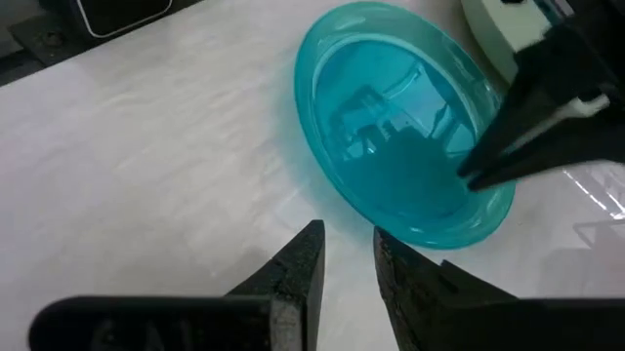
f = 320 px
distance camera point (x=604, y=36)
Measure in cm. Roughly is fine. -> 14 centimetres.
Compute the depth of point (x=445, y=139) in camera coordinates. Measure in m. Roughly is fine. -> 0.21 metres.
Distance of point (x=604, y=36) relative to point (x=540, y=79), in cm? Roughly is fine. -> 3 centimetres.
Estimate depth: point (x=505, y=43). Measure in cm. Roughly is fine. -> 22 centimetres.
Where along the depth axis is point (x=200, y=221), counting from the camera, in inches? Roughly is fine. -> 5 inches.
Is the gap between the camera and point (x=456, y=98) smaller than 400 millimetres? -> Yes.
